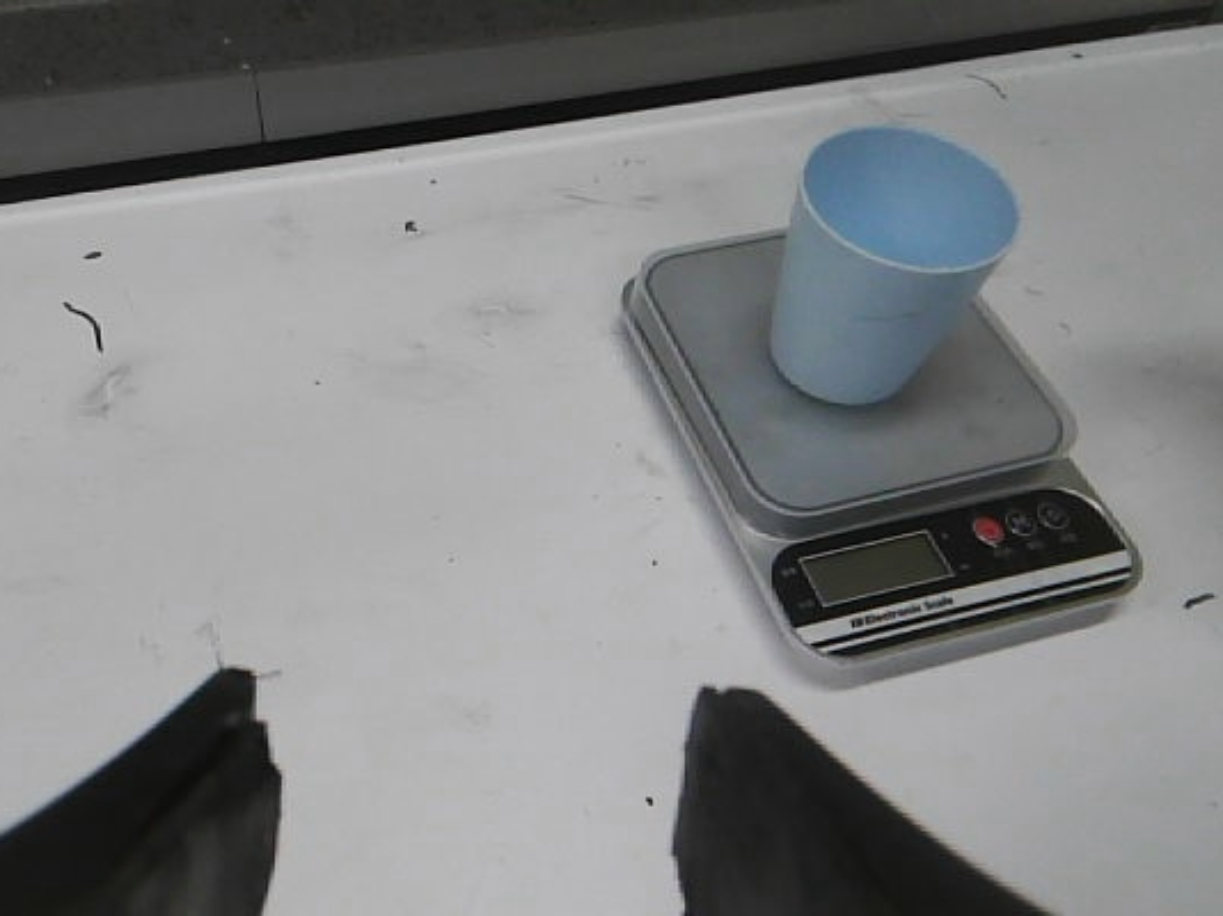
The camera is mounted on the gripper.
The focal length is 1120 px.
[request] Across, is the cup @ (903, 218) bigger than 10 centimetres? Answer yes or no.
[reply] No
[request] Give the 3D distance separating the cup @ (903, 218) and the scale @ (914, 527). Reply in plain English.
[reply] A straight line from the cup @ (903, 218) to the scale @ (914, 527) would be 11.7 centimetres long.
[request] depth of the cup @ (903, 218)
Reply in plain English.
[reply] The cup @ (903, 218) sits 42.7 centimetres from the camera.
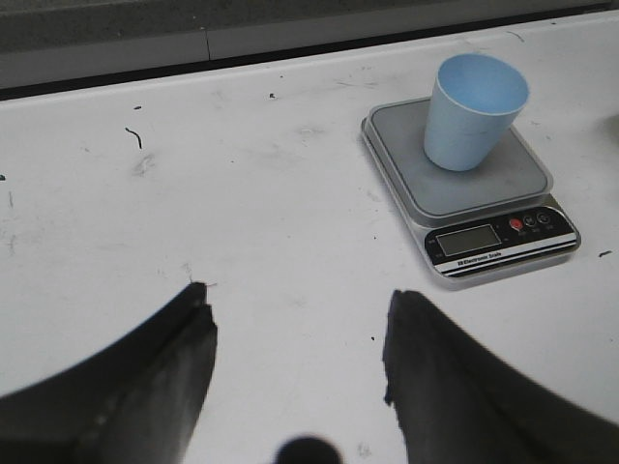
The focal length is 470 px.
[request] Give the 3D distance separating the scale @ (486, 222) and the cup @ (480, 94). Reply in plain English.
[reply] A straight line from the scale @ (486, 222) to the cup @ (480, 94) would be 11.5 centimetres long.
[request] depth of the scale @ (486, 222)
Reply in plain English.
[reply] The scale @ (486, 222) sits 42.7 centimetres from the camera.
